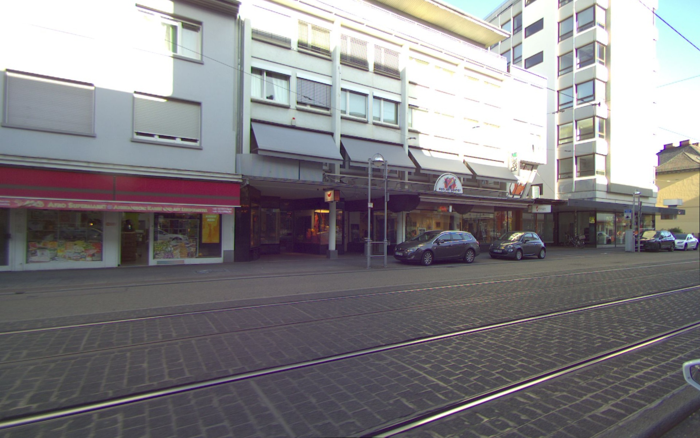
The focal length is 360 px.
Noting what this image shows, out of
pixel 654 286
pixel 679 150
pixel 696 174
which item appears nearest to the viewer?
pixel 654 286

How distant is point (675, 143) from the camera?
58.5m

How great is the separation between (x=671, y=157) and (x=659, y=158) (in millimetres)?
13869

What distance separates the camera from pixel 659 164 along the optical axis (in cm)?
4779

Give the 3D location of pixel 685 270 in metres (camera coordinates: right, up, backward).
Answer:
(11.66, -1.63, -12.59)

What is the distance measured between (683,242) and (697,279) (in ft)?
91.4

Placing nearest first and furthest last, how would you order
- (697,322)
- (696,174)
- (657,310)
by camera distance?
(697,322) → (657,310) → (696,174)

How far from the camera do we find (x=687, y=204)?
45.1 meters

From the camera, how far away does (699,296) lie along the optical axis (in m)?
7.74

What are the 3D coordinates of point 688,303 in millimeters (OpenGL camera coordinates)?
(6495, -1526, -6954)

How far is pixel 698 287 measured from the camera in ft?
29.9

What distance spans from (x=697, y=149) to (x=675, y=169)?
19.6 m

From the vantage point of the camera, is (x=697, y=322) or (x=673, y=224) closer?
(x=697, y=322)

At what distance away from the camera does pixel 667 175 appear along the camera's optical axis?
4658 cm

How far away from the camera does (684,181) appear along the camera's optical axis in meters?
45.4

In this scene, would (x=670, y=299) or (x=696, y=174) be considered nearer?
(x=670, y=299)

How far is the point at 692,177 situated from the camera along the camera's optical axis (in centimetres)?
4481

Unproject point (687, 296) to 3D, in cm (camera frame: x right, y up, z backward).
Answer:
(716, -154, -769)

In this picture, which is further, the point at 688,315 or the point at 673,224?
the point at 673,224

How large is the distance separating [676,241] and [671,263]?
68.1 feet

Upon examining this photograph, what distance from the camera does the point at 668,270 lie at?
12.8 m

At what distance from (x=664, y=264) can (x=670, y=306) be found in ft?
34.4

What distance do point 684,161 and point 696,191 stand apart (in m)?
4.11
